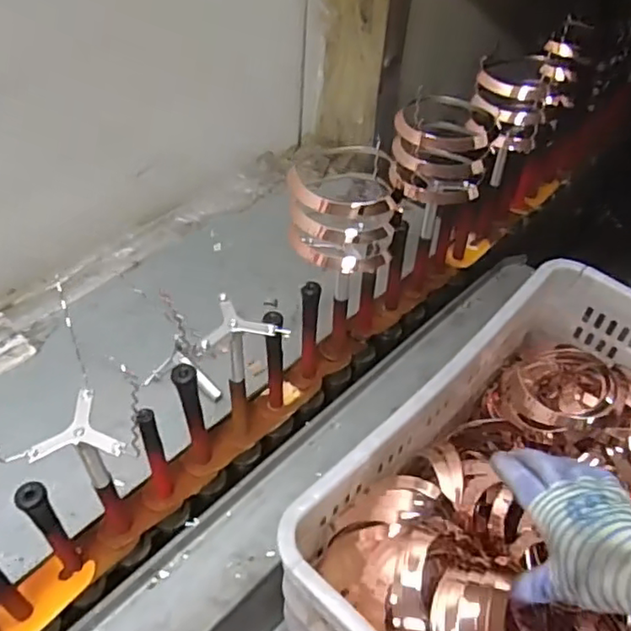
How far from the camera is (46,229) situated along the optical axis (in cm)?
83.6

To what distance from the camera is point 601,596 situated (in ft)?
1.36

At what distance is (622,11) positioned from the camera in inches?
37.67

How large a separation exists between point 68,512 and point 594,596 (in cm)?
49.1

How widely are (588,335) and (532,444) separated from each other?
22.5 centimetres

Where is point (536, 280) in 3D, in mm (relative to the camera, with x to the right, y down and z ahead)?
(273, -43, 756)

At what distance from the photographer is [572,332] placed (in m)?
0.81

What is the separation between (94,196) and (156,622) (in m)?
0.56

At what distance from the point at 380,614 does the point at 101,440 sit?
0.860 feet

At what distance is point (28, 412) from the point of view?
27.34 inches

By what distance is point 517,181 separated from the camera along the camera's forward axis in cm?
93.1

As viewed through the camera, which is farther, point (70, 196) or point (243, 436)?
point (70, 196)

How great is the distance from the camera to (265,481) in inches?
26.38

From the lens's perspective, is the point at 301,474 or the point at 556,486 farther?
the point at 301,474

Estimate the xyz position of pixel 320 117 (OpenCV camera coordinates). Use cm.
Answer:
(1.0, -33.5, 104.9)

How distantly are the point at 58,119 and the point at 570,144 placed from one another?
0.78m

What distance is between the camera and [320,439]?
708 millimetres

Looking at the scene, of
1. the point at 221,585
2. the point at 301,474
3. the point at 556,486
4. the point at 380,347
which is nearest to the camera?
the point at 556,486

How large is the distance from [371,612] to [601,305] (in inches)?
18.93

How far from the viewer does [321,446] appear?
701mm

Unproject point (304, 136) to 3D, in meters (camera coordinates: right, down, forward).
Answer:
(-0.019, -0.309, 1.070)

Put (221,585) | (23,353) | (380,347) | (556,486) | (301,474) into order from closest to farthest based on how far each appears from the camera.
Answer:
(556,486)
(221,585)
(301,474)
(23,353)
(380,347)
